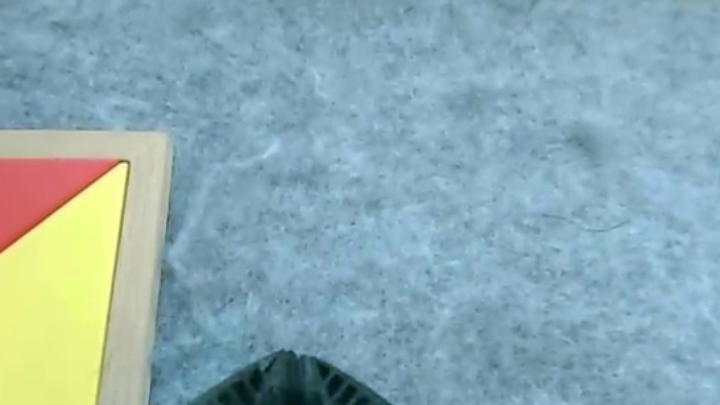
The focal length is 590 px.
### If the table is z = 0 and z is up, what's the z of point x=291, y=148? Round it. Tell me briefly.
It's 0 cm up.

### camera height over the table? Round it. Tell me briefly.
The camera is at 15 cm.

